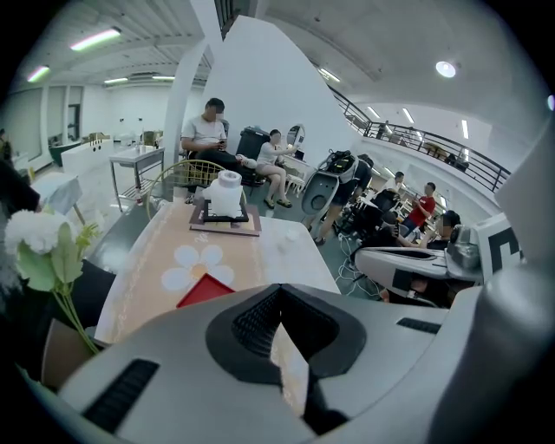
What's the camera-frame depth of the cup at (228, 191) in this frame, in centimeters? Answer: I'd estimate 36.6 centimeters.
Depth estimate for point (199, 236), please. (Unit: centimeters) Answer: Roughly 36.3 centimeters from the viewpoint.
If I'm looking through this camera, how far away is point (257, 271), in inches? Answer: Approximately 13.5 inches.
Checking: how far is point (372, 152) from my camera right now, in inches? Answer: Estimated at 153.9 inches.
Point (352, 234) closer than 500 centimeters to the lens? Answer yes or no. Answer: Yes
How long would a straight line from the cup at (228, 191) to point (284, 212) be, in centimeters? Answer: That's roughly 177.8 centimeters.
